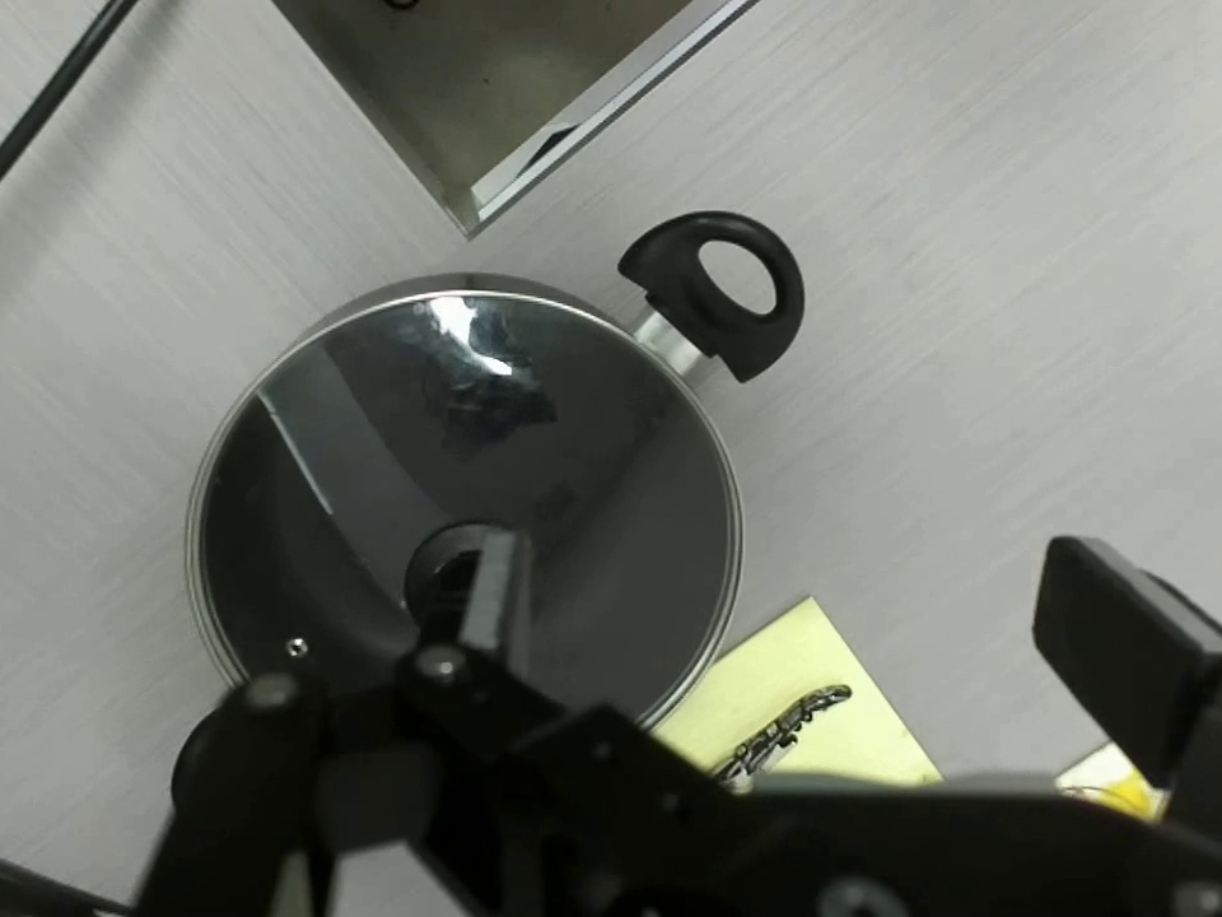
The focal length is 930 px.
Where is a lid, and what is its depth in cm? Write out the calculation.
Location: (605, 445)
Edge pixels: (207, 462), (740, 517)
Size in the image = √((740 - 207)² + (517 - 462)²) = 536 px
Real size ≈ 23.3 cm
Depth = focal length · real size / size in the image = 930 · 23.3 / 536 = 40.4 cm
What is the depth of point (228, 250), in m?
0.463
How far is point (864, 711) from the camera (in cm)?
59.8
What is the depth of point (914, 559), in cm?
57.4
